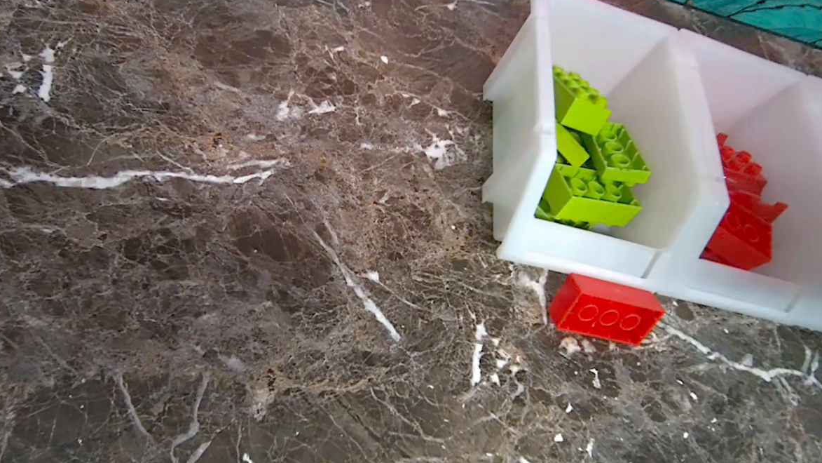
### Measure the width of the red lego at <598, 309> from the image. In millimetres, please.
36 mm

### What's the end-to-end length of the red lego at <598, 309>, in millimetres?
69 mm

### need distance the red lego at <598, 309> to the lime green lego at <579, 105>
In millimetres, please.
136 mm

### What's the camera's distance to the red lego at <598, 309>, in millimetres?
308 mm

